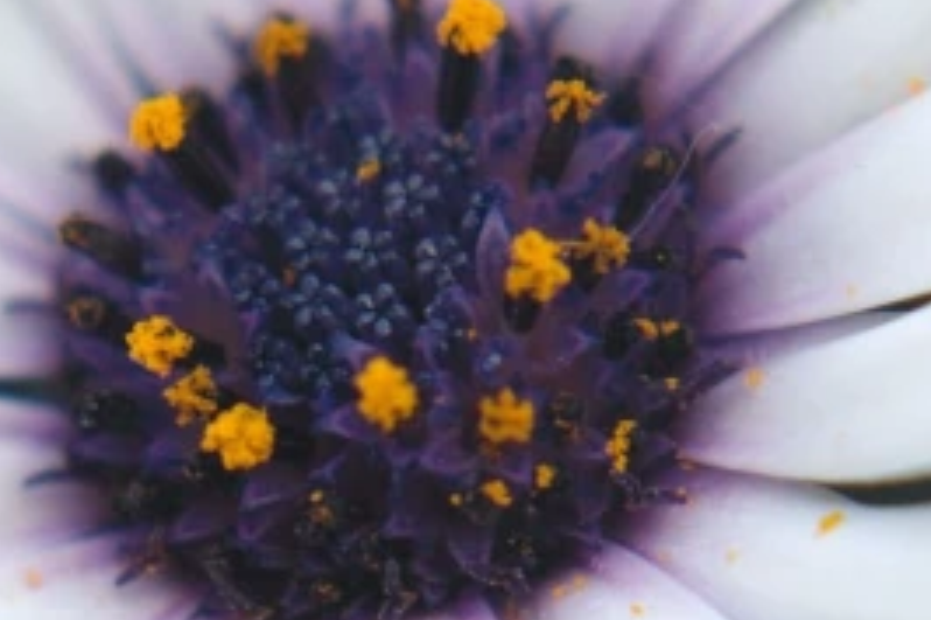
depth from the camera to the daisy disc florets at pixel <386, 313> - 9.6 centimetres
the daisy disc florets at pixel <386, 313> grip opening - 1.4 centimetres
